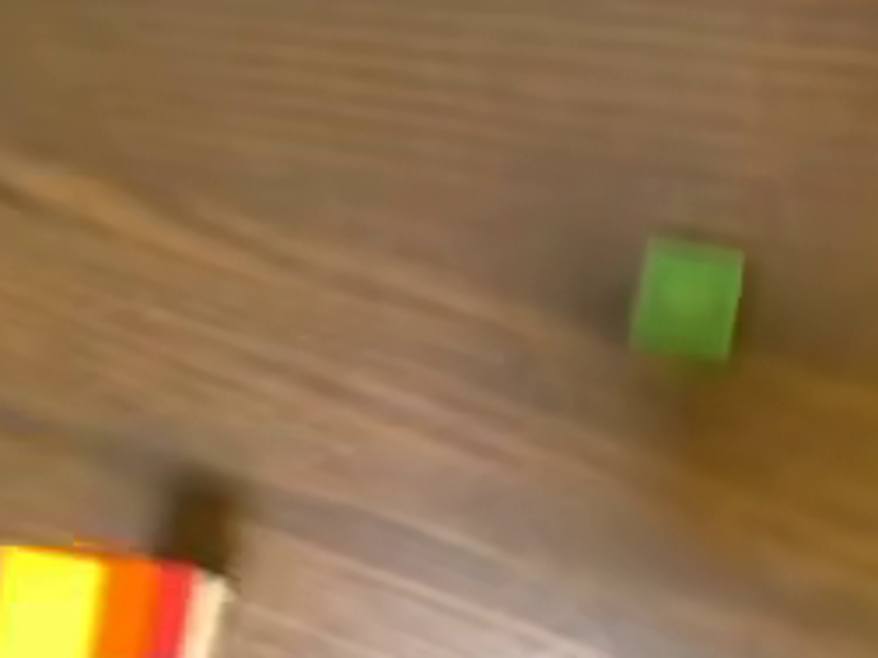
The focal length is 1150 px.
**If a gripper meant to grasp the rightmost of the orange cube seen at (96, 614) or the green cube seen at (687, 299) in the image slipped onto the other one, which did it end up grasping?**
the orange cube

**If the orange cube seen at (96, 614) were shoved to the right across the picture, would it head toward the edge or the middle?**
the middle

